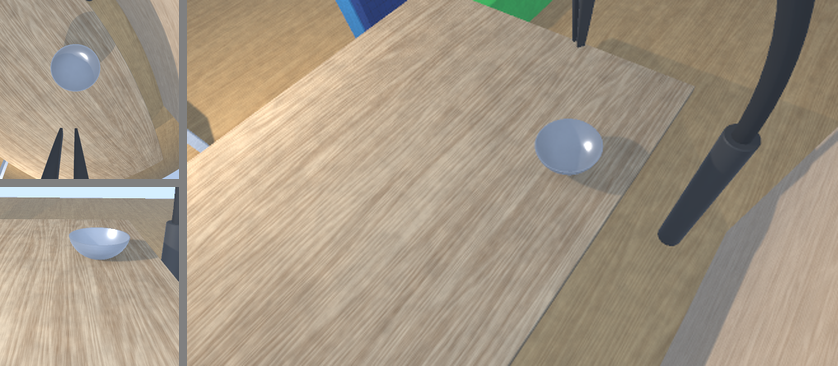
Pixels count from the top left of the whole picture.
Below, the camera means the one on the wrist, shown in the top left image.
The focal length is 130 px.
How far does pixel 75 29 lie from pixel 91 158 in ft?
2.462

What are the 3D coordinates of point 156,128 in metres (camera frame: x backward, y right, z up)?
(-1.600, 0.976, -0.559)

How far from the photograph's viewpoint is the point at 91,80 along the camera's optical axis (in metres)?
0.459

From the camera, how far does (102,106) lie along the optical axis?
0.564 m

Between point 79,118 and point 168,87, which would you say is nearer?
point 79,118

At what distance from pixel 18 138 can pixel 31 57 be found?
1.638ft

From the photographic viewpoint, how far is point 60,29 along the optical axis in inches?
15.79

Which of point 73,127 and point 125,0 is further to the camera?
point 125,0

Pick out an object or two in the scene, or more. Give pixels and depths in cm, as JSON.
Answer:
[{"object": "bowl", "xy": [75, 67], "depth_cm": 46.7}]

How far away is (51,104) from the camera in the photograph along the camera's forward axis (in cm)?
53.5

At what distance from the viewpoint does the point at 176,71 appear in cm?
71.5

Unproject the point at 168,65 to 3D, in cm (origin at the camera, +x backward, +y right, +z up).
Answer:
(-79.2, 57.8, 17.2)

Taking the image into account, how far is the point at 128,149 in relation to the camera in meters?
0.748

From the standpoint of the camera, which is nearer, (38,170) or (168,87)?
(38,170)

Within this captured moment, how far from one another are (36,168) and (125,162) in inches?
27.17

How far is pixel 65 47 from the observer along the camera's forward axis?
15.02 inches

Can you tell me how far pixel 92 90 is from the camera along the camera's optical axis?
1.713 feet

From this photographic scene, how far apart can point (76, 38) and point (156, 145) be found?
2.850 feet
